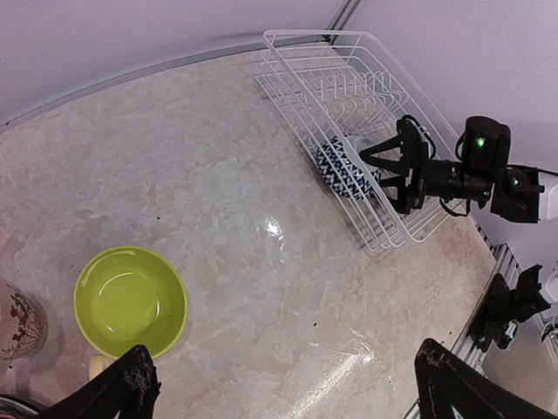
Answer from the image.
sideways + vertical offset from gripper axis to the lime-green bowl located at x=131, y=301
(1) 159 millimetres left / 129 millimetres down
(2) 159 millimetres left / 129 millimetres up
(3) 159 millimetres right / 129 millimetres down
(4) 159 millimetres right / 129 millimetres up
(1)
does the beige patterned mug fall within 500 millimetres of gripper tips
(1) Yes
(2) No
(1)
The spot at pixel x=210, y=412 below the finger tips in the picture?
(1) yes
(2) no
(1)
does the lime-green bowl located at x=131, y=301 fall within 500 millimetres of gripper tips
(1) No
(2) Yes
(2)
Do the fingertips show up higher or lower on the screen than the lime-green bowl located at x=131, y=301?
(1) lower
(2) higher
(1)
